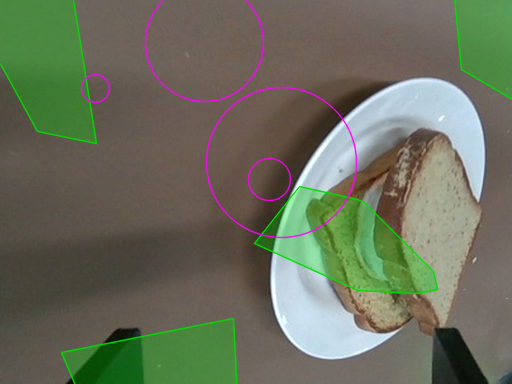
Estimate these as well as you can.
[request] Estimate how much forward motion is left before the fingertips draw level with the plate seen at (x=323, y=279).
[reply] 7.8 inches
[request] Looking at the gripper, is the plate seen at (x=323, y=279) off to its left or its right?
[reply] right
